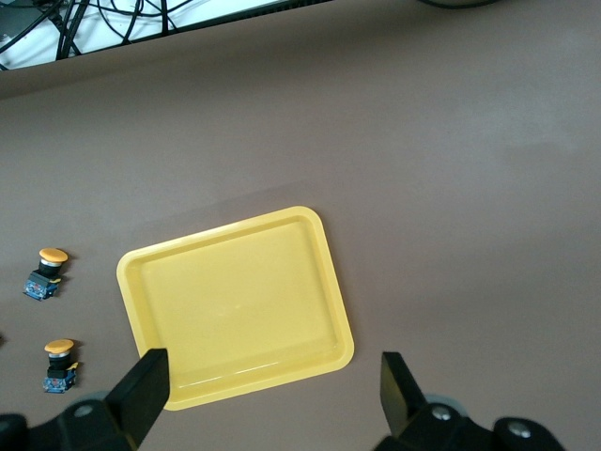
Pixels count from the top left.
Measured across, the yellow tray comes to 331 mm.
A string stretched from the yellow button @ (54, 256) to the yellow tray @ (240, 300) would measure 305 mm.
